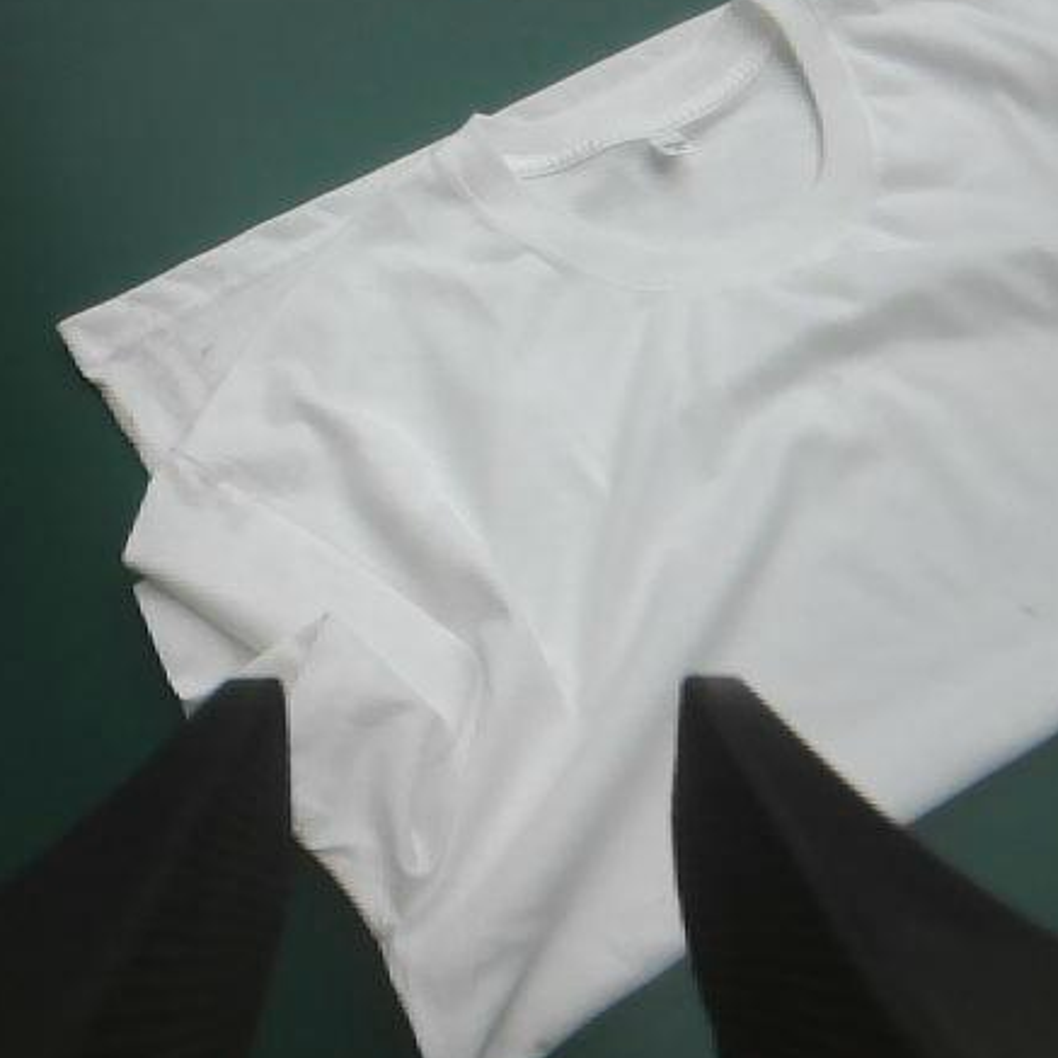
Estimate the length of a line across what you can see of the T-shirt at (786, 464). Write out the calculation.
Physical size ~ 32.9 cm
Opposite edges: (586, 72), (953, 792)
Apparent size = sqrt((953 - 586)**2 + (792 - 72)**2) = 808 px
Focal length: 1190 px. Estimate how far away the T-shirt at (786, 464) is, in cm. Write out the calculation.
Distance = focal length * physical size / apparent size = 1190 * 32.9 / 808 = 48.5 cm
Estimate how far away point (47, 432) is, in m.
0.458
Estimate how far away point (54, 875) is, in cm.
8.1
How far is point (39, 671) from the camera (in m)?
0.418
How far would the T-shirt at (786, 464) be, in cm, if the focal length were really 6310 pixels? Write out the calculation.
Distance = focal length * physical size / apparent size = 6310 * 32.9 / 808 = 256.9 cm
